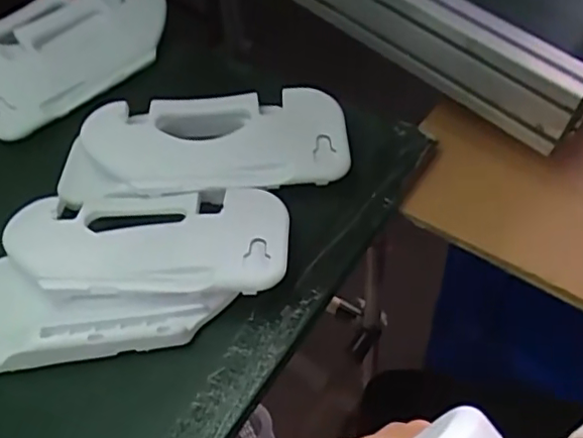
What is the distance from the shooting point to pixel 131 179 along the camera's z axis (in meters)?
0.614

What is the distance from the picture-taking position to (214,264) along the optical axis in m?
0.532

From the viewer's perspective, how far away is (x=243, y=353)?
0.522 metres

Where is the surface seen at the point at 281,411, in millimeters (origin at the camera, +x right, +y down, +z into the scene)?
(-22, 433, 1360)

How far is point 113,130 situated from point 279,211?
0.204 meters

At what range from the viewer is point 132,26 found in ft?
2.631

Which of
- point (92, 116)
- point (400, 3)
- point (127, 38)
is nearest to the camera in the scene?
point (92, 116)

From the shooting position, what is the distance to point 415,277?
96.2 centimetres

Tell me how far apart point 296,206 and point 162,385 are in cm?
21.1

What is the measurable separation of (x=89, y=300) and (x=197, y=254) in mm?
100

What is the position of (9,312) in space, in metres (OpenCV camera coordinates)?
(-0.248, 0.082, 0.532)

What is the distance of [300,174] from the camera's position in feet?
1.985

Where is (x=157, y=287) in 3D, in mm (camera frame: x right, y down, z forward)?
(-117, 59, 527)

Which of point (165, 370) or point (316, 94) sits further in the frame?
point (316, 94)

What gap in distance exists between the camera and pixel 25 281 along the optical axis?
1.783 feet

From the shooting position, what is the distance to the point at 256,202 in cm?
59.4

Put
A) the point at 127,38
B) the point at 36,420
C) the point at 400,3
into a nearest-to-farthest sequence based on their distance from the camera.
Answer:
the point at 36,420 < the point at 400,3 < the point at 127,38

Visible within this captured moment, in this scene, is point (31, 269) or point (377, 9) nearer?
point (31, 269)

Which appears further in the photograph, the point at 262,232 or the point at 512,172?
the point at 512,172

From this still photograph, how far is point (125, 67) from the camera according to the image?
2.672 ft

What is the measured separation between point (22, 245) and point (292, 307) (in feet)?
0.861

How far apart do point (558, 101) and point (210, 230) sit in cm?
38.7
